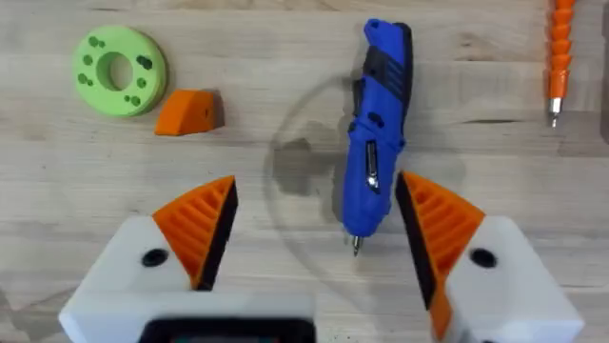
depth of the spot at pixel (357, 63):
34.9 centimeters.
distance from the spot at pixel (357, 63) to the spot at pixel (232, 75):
12.8 centimeters.
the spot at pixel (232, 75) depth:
35.8 centimeters.
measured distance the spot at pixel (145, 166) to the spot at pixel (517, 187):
39.4 centimeters.
